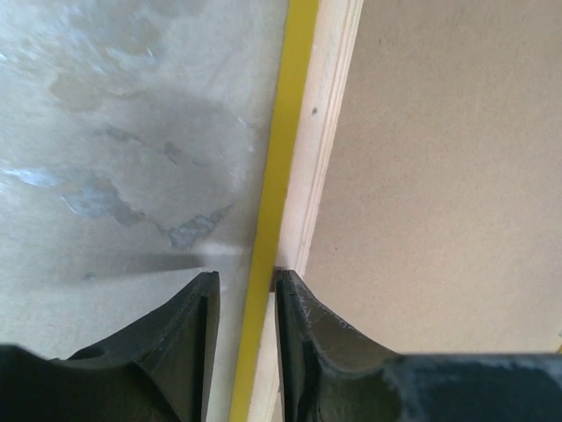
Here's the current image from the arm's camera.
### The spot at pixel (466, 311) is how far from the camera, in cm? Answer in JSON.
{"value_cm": 25.2}

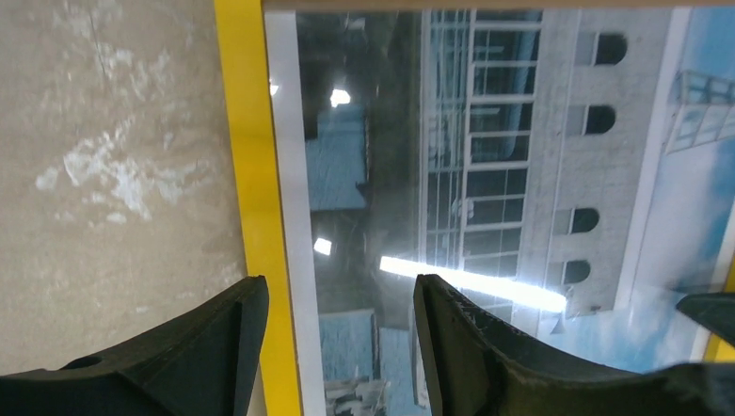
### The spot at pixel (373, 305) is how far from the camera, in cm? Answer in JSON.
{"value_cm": 24.3}

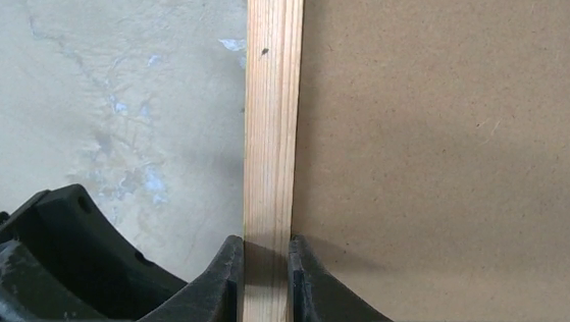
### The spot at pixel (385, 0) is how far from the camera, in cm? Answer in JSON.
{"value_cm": 13.1}

